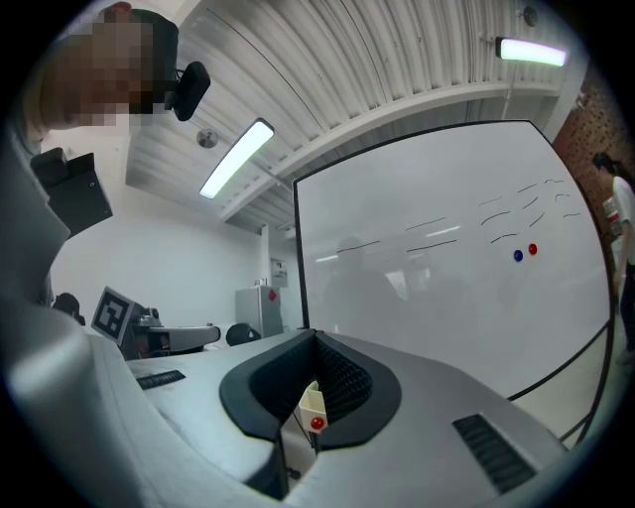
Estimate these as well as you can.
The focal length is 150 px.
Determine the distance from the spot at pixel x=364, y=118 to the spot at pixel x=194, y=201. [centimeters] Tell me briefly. ~297 centimetres
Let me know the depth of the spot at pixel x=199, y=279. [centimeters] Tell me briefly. Depth: 213 centimetres.
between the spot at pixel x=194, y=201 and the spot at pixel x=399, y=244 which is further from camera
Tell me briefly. The spot at pixel x=194, y=201, I'd say.
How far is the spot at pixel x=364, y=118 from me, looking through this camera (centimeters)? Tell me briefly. 131 centimetres or so.
